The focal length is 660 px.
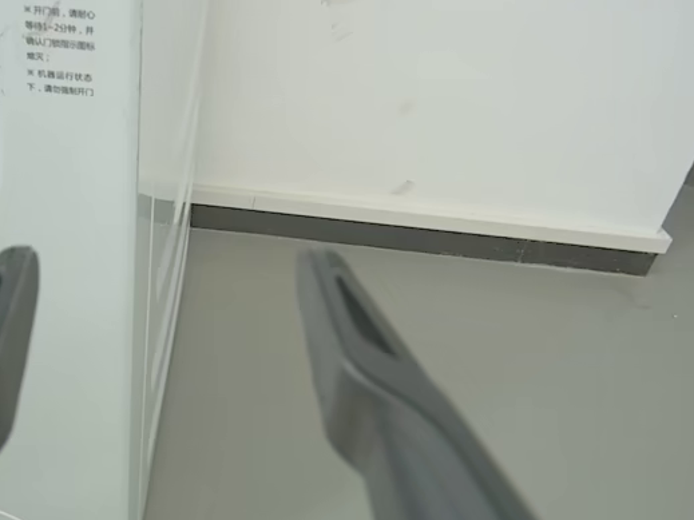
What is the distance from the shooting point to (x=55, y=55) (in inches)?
9.78

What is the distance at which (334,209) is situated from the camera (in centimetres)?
98.9

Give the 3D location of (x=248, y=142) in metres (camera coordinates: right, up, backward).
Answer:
(-0.138, 0.168, -0.929)

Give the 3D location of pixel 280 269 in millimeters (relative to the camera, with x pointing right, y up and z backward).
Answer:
(-96, -13, -966)

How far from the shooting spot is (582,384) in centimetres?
89.2

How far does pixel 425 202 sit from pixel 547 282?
21.1cm

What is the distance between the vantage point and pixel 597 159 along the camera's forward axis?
3.246ft

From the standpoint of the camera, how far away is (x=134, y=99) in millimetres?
266

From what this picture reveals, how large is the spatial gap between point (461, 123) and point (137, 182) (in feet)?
2.311

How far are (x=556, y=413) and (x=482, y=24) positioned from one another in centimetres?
46.9

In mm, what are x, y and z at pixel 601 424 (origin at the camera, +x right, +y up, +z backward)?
(275, -184, -847)

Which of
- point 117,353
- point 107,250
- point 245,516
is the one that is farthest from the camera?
point 245,516

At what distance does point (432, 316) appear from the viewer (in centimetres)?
94.6

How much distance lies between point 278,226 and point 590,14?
480 millimetres

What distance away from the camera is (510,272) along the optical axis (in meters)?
1.062

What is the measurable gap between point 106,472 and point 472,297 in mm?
665

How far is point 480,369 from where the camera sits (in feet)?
2.881

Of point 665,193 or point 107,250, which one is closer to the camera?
point 107,250

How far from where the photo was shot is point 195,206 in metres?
0.974

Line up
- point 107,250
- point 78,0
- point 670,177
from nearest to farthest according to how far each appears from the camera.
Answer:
point 78,0 → point 107,250 → point 670,177

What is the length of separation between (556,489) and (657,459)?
5.27 inches

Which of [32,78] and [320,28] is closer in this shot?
[32,78]
